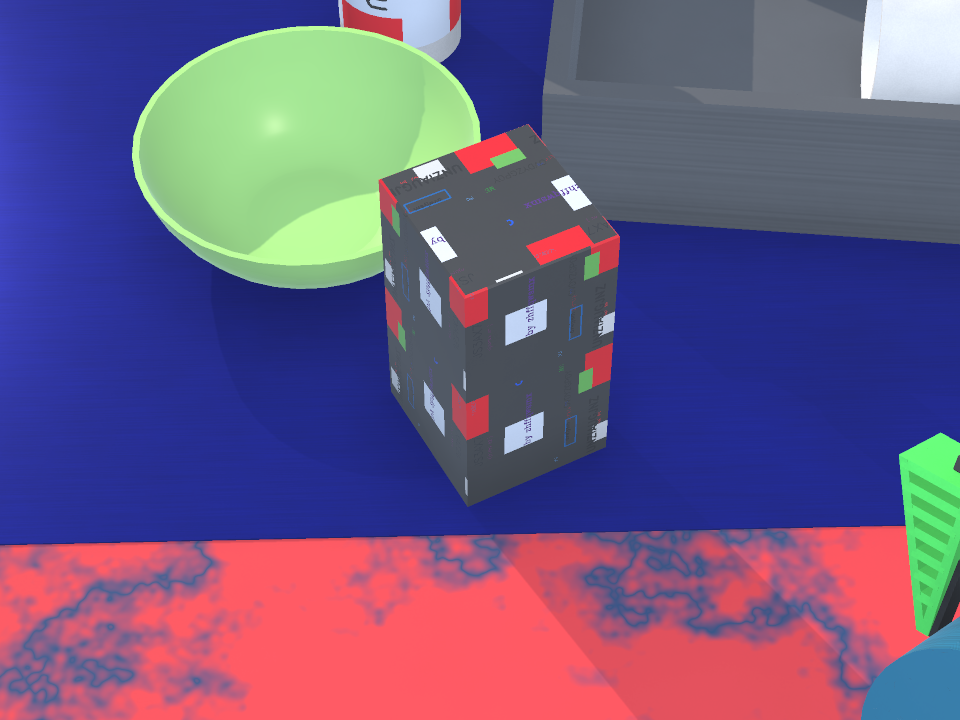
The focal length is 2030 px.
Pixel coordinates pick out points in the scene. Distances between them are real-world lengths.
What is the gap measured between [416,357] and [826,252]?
0.217 meters

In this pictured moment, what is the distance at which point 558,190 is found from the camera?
2.516 feet

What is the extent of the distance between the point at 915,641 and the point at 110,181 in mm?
427

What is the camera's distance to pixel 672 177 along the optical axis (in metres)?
0.911

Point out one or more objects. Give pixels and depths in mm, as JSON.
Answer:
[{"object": "box", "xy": [499, 311], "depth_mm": 747}]

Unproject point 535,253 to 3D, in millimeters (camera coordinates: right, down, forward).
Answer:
(20, -39, 746)

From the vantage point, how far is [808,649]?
78.4cm

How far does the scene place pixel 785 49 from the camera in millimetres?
1008

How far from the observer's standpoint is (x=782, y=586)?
803mm

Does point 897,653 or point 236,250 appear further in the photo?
point 236,250

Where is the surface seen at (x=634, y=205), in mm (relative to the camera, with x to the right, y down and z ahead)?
(71, -71, 926)

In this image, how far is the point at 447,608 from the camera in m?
0.797

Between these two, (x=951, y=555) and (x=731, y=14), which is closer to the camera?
(x=951, y=555)

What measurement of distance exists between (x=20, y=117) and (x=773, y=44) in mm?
372

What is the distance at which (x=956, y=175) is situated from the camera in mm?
892

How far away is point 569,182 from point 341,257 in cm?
12.4

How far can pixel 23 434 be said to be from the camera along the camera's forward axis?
0.854m
